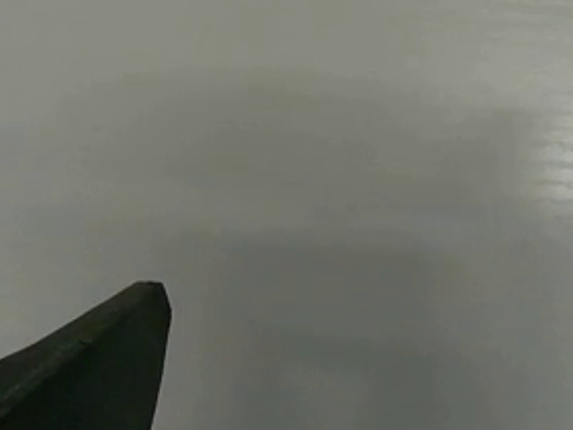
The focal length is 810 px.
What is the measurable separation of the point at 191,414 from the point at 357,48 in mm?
130

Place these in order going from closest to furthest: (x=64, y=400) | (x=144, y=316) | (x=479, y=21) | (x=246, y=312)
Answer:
(x=64, y=400) → (x=144, y=316) → (x=479, y=21) → (x=246, y=312)

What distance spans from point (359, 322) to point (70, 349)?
15.3 cm

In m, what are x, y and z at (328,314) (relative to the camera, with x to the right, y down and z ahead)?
(0.014, 0.031, 0.258)

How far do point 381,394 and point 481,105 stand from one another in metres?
0.096

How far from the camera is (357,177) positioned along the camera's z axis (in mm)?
253

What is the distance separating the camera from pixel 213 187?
0.871 feet

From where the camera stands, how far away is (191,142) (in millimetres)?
267

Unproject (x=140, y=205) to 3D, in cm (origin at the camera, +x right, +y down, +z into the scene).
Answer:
(-4.7, -0.3, 27.2)

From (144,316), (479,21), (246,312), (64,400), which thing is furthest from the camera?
(246,312)

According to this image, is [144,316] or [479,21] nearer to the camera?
[144,316]

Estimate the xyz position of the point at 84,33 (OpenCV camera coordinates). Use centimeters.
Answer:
(-6.6, -6.0, 27.4)

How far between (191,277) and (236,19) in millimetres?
85

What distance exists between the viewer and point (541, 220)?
0.786 feet

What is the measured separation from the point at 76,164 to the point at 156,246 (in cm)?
3.9

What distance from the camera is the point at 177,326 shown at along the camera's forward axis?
0.889 ft

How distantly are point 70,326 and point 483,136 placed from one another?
155 millimetres

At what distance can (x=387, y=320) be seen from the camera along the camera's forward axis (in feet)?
0.832

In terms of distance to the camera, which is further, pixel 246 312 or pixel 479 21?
pixel 246 312

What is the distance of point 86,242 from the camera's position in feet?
0.911

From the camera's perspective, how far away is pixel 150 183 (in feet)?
0.889

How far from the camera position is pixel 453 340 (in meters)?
0.249
